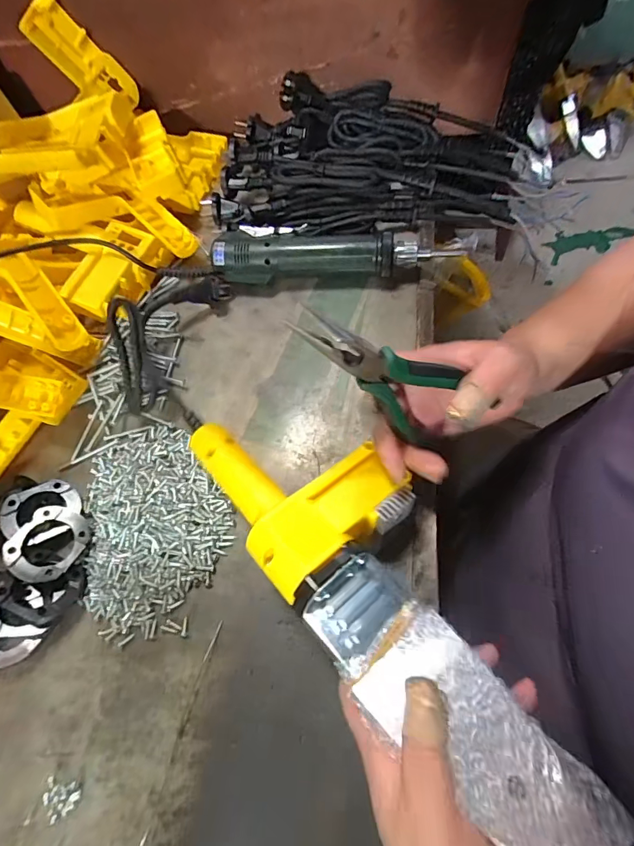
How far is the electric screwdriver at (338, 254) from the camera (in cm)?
41.1
